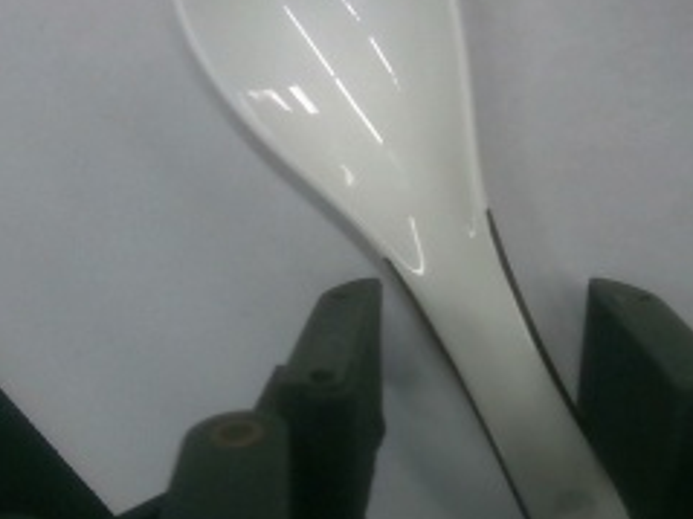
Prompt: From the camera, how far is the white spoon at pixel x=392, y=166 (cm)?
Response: Around 11.1 cm

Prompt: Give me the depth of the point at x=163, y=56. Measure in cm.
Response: Around 12.3 cm

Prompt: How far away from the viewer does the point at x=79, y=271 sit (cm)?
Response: Around 12.7 cm

